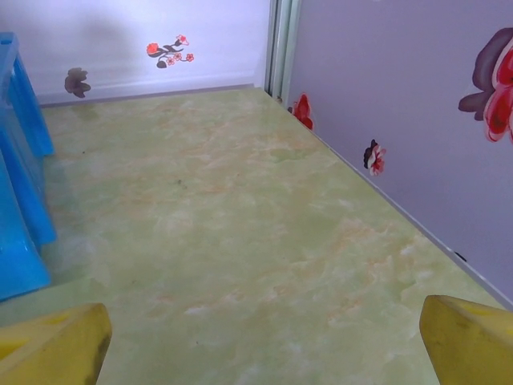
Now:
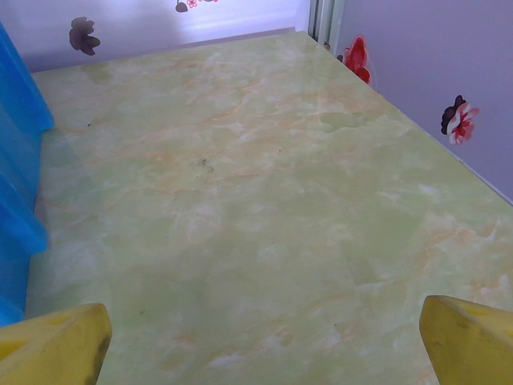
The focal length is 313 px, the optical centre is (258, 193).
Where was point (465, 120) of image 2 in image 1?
[378, 158]
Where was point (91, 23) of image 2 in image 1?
[85, 73]
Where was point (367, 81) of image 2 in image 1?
[311, 127]
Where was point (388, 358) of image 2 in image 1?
[308, 306]
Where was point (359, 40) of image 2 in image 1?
[304, 96]
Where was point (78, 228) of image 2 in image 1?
[80, 227]
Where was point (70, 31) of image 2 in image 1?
[66, 78]
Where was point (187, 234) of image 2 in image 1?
[167, 231]
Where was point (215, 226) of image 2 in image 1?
[188, 226]
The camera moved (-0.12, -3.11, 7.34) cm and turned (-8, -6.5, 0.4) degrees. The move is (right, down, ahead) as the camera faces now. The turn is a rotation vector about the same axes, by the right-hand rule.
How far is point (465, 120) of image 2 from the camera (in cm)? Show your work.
In image 1: (378, 158)
Lens distortion: small
Without the rotation = (378, 158) rotated by (8, 6.5, -0.4) degrees = (424, 109)
Disparity in x = 424 - 465 = -41 px
Pixels from centre = 424 - 258 = 166 px
Depth = (focal length × move right - pixels from centre × move ahead) / disparity = (313 × (-0.12) - 166 × 7.34) / (-41) = (-37.56 - 1218.44) / (-41) = -1256 / (-41) = 30.6 cm
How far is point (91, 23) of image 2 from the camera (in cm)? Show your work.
In image 1: (85, 73)
Lens distortion: small
Without the rotation = (85, 73) rotated by (8, 6.5, -0.4) degrees = (119, 29)
Disparity in x = 119 - 91 = 28 px
Pixels from centre = 119 - 258 = -139 px
Depth = (focal length × move right - pixels from centre × move ahead) / disparity = (313 × (-0.12) - (-139) × 7.34) / 28 = (-37.56 - (-1020.26)) / 28 = 982.7 / 28 = 35.1 cm
